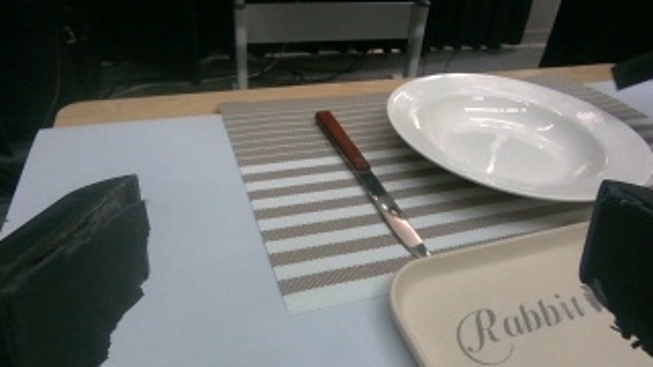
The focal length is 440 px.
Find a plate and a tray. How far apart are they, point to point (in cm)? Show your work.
Plate: at (515, 135), depth ≈ 41.6 cm
Tray: at (521, 355), depth ≈ 22.7 cm
Offset in the image plane ≈ 15.4 cm
Depth offset = 41.6 - 22.7 = 18.9 cm
Total distance = √(offset in the image plane² + depth offset²) = √(15.4² + 18.9²) = 24.4 cm
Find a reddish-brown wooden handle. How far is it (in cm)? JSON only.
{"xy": [327, 121], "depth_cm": 40.8}
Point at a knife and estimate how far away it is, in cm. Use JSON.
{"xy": [360, 166], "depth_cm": 35.4}
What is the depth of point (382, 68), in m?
2.251
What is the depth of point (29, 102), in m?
1.259
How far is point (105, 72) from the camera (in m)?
1.923
